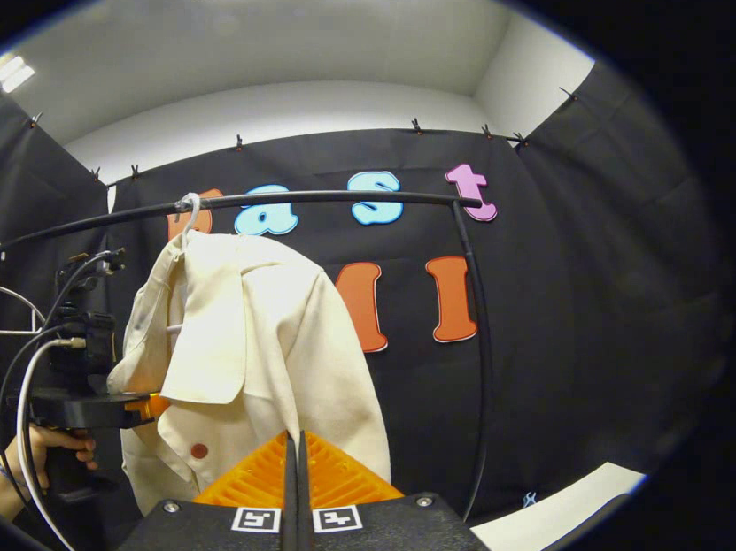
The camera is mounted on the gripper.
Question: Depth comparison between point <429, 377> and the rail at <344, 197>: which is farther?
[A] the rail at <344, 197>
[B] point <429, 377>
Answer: [B] point <429, 377>

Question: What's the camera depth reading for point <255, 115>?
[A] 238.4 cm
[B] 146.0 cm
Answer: [B] 146.0 cm

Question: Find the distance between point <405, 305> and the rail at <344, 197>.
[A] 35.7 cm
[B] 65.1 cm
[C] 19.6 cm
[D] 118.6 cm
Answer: [B] 65.1 cm

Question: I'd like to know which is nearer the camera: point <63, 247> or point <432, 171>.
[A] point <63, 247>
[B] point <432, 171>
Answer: [A] point <63, 247>

